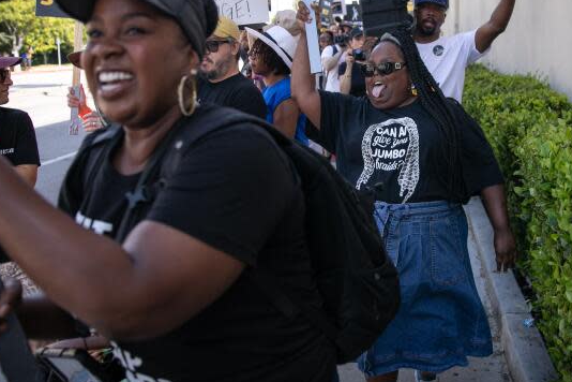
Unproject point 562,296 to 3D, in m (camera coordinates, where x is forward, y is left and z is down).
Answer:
(2.43, -1.15, 0.44)

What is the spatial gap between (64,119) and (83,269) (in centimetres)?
1862

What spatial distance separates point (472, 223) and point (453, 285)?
9.51 feet

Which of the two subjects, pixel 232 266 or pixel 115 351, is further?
pixel 115 351

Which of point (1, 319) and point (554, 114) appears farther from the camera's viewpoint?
point (554, 114)

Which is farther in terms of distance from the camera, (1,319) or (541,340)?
(541,340)

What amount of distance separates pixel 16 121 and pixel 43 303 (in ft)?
7.53

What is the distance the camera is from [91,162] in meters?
1.72

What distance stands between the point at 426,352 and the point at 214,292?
6.46ft

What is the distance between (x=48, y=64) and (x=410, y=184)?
212ft

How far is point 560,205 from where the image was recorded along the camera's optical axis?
224 centimetres

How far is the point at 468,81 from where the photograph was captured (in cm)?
852

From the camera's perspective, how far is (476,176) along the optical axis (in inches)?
115

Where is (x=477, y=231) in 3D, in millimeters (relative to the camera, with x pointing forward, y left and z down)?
(5358, -1735, 364)

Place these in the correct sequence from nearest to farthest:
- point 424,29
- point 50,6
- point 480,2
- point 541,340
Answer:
1. point 541,340
2. point 424,29
3. point 50,6
4. point 480,2

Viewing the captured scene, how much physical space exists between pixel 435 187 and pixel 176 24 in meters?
1.76

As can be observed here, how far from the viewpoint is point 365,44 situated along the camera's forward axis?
3.84 meters

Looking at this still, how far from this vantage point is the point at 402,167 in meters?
2.89

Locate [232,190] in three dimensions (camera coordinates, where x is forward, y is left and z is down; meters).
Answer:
(1.25, 0.11, 0.00)

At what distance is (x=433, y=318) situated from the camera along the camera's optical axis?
9.62 ft

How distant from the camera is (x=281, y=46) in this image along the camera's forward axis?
4.12 meters

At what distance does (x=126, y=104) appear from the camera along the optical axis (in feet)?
4.74

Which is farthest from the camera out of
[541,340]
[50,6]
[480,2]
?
[480,2]
